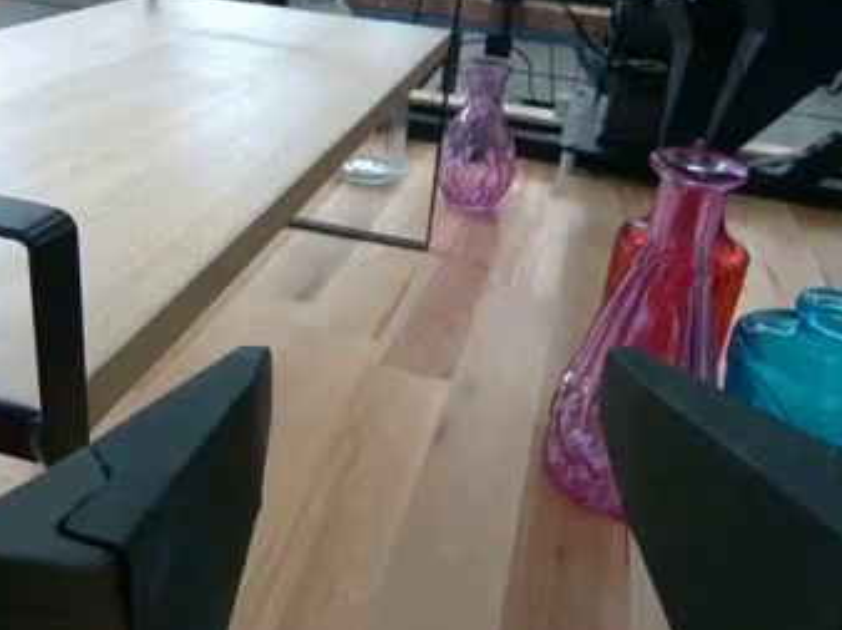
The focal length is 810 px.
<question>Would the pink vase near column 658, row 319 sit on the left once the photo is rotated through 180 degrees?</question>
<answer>yes</answer>
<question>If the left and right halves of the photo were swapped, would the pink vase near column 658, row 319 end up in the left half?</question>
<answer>yes</answer>
